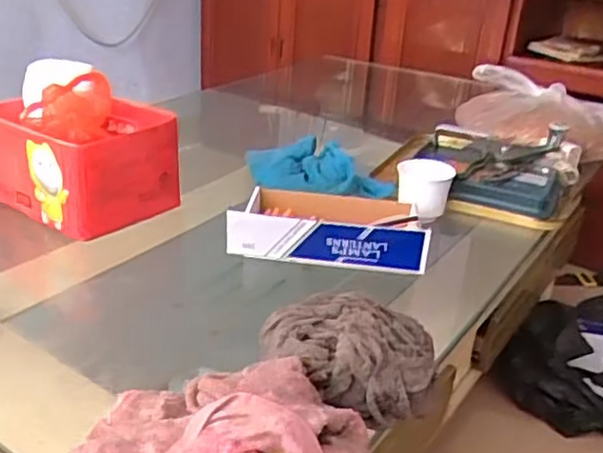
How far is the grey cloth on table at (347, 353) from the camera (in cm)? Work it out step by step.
Edges: (274, 312), (426, 394)
Real size ≈ 14.9 cm
Size in pixels = √((426 - 274)² + (394 - 312)²) = 173 px
Focal length ≈ 670 px
Distance = focal length × real size / size in pixels = 670 × 14.9 / 173 = 57.7 cm
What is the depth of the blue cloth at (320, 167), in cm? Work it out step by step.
Edges: (249, 170), (394, 184)
Real size ≈ 21.3 cm
Size in pixels = √((394 - 249)² + (184 - 170)²) = 146 px
Distance = focal length × real size / size in pixels = 670 × 21.3 / 146 = 97.7 cm
